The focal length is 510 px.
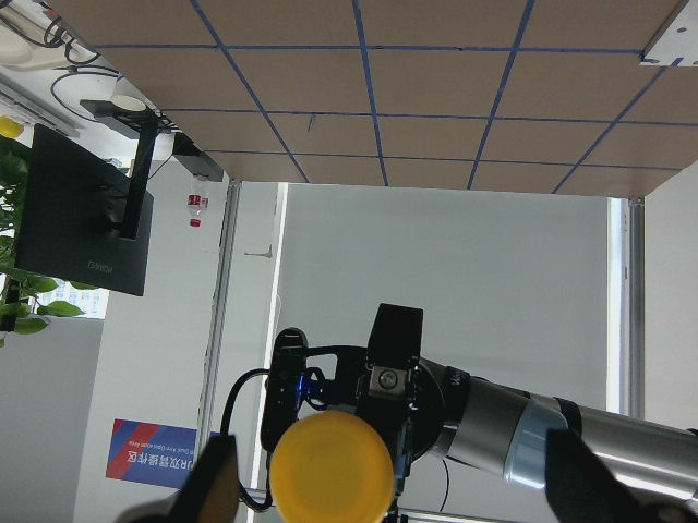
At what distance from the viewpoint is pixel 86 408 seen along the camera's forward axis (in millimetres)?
2722

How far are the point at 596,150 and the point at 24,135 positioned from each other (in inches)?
62.25

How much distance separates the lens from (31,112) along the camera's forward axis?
4.404 feet

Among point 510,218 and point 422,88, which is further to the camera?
point 510,218

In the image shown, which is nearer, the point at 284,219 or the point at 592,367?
the point at 592,367

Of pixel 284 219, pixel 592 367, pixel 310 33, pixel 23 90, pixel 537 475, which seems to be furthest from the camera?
pixel 284 219

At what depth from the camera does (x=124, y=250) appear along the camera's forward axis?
1391 millimetres

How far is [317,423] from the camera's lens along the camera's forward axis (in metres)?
0.174

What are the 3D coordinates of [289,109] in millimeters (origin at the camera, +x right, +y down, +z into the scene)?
(-130, -321, 1069)

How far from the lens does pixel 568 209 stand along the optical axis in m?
2.588

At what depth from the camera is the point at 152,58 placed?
0.911m

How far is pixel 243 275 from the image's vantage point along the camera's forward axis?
271.0cm

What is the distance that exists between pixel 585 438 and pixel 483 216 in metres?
2.176

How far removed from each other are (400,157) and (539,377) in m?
1.658

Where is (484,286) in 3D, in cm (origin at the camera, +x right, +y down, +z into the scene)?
(67.7, 12.4, 257.5)

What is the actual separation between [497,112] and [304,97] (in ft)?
1.257

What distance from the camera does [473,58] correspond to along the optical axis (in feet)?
2.714

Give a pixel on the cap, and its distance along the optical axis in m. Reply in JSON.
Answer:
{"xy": [332, 467], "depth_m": 0.165}
